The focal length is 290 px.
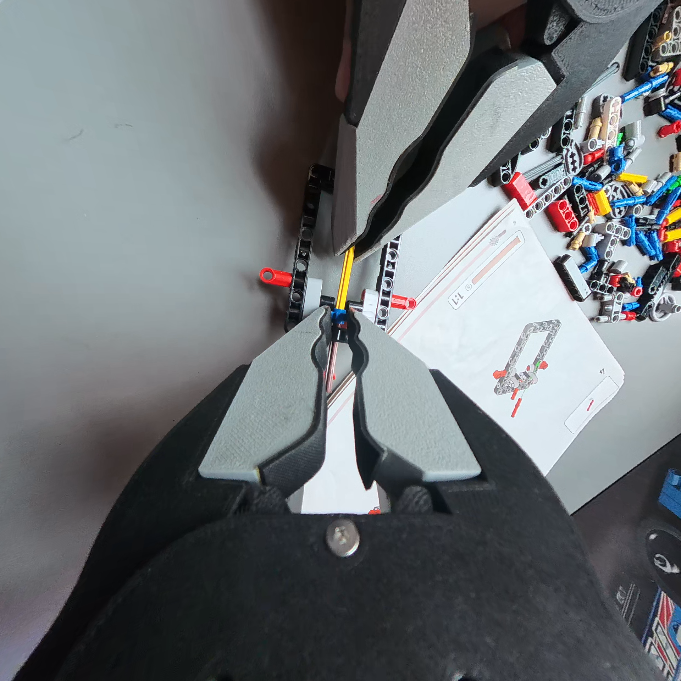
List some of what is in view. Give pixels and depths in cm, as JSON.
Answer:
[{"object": "yellow axle", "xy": [344, 280], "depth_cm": 15.1}]

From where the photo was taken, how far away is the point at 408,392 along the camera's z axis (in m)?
0.086

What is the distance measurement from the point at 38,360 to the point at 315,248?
0.513ft

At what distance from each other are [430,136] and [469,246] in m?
0.086

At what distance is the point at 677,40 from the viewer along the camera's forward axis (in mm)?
173

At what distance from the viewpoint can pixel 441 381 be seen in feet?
0.297

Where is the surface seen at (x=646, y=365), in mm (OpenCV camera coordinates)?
(263, 22, 246)

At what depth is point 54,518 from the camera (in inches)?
6.61

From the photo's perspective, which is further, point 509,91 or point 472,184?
point 472,184

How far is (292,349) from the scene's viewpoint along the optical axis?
104 millimetres

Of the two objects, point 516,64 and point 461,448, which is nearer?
point 461,448

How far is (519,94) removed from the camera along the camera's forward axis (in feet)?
0.326

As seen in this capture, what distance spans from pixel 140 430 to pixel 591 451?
1.171 feet

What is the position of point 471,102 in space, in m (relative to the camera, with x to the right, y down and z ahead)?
(0.045, -0.082, 0.098)

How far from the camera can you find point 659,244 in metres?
0.216

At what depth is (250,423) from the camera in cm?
7.5

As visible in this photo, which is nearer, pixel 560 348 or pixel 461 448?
pixel 461 448

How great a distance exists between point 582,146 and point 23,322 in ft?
1.095
